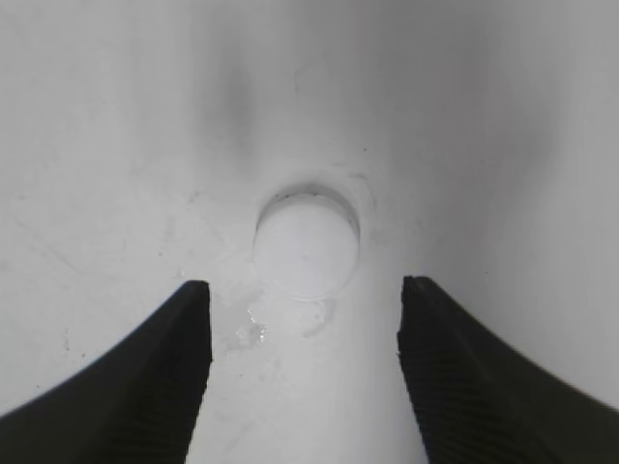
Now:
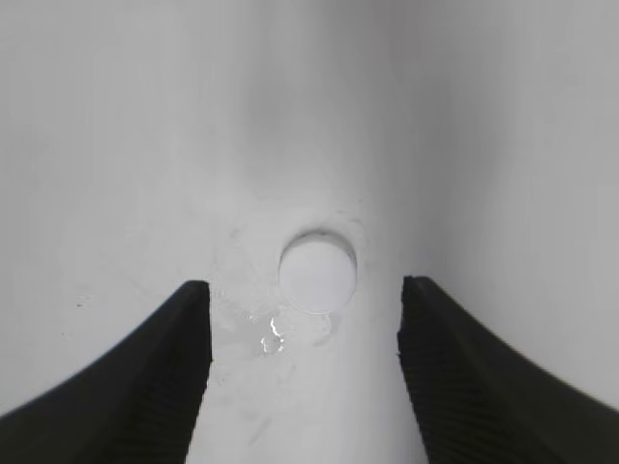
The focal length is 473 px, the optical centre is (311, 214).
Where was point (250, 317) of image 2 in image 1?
[221, 303]
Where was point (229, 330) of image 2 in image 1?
hidden
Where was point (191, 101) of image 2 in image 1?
[119, 4]
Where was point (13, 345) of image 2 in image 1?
out of view
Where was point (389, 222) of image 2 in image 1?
[403, 178]
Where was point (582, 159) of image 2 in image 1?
out of view
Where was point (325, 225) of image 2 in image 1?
[316, 183]
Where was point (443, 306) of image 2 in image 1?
on the gripper
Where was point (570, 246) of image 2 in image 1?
out of view
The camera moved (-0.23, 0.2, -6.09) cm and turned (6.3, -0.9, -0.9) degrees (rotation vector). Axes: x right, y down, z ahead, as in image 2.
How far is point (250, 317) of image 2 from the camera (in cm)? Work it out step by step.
Match in image 1: (221, 303)
Lens distortion: small
Corrected for the turn = (221, 303) rotated by (-6.3, 0.9, 0.9) degrees = (225, 356)
Parallax in y = 356 - 317 = 39 px
Pixels from centre = 356 - 214 = 142 px
Depth = (focal length * move down - pixels from centre * move ahead) / parallax = (473 * 0.2 - 142 * (-6.09)) / 39 = (94.6 - (-864.78)) / 39 = 959.38 / 39 = 24.6 cm
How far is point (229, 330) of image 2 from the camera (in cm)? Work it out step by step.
Match in image 1: hidden, so can't triangulate
Depth by eye ≈ 24.8 cm
